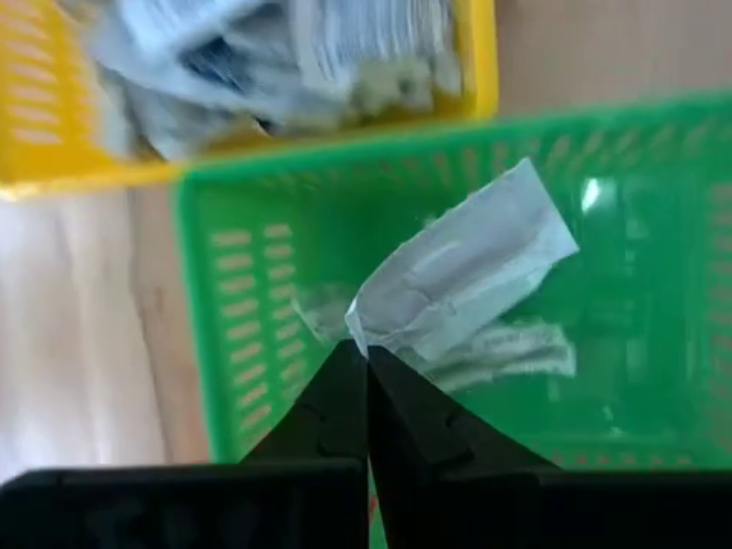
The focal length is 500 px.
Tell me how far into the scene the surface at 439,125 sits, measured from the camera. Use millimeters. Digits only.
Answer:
112
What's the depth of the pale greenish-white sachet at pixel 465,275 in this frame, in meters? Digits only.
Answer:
0.104
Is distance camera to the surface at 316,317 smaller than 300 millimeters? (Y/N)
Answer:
Y
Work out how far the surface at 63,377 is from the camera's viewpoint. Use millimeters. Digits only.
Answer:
219
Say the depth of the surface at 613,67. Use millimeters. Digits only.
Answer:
155
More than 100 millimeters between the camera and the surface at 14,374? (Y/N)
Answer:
Y
